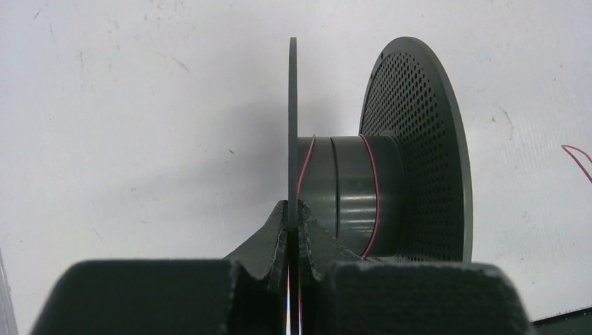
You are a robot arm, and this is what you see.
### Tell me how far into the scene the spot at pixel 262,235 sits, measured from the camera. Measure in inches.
3.8 in.

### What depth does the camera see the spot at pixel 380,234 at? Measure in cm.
16.6 cm.

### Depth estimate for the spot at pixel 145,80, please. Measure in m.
0.360 m.

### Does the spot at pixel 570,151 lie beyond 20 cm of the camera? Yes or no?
Yes.

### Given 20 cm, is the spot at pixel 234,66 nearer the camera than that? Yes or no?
No.

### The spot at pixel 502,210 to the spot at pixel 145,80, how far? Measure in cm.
44.3 cm.

